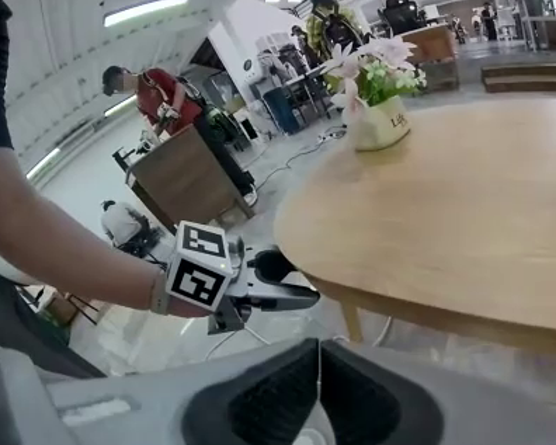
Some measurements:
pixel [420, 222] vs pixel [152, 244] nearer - Pixel [420, 222]
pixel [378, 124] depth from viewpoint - 32.2 cm
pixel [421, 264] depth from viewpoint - 14.7 cm
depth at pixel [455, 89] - 172.0 cm
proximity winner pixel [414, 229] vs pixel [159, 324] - Pixel [414, 229]
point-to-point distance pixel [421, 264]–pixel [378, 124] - 27.6 cm
